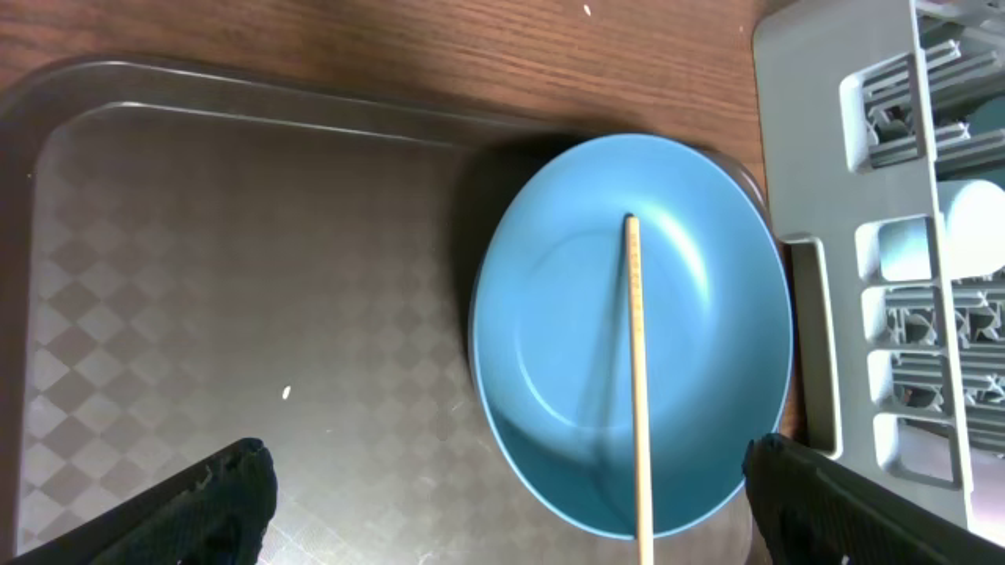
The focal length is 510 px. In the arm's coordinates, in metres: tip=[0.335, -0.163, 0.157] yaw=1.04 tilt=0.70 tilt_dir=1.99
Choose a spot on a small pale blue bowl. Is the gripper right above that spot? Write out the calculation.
Small pale blue bowl: at (550, 313)
Where the gripper would land: (351, 382)
Gap right in the image ≈ 0.106 m
Gap up in the image ≈ 0.035 m
Image right, in the arm's axes = (cos(yaw), sin(yaw)) = (cos(1.04), sin(1.04)) = (0.506, 0.862)
Image up, in the arm's axes = (-sin(yaw), cos(yaw)) = (-0.862, 0.506)
Move = gap right × image right + gap up × image up = 0.106 × (0.506, 0.862) + 0.035 × (-0.862, 0.506) = (0.023, 0.109) m
Goal = tip + move = (0.335, -0.163) + (0.023, 0.109) = (0.358, -0.054) m
Length of the move = √(0.023² + 0.109²) = 0.111 m
Lined up (within 0.02 m)? 0.111 ≥ 0.02, so no
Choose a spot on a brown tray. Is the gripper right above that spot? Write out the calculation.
Brown tray: at (248, 220)
Where the gripper would land: (351, 382)
Gap right in the image ≈ -0.047 m
Gap up in the image ≈ 0.073 m
Image right, in the arm's axes = (cos(yaw), sin(yaw)) = (cos(1.04), sin(1.04)) = (0.506, 0.862)
Image up, in the arm's axes = (-sin(yaw), cos(yaw)) = (-0.862, 0.506)
Move = gap right × image right + gap up × image up = -0.047 × (0.506, 0.862) + 0.073 × (-0.862, 0.506) = (-0.087, -0.004) m
Goal = tip + move = (0.335, -0.163) + (-0.087, -0.004) = (0.248, -0.167) m
Length of the move = √((-0.087)² + (-0.004)²) = 0.087 m
Lined up (within 0.02 m)? 0.087 ≥ 0.02, so no
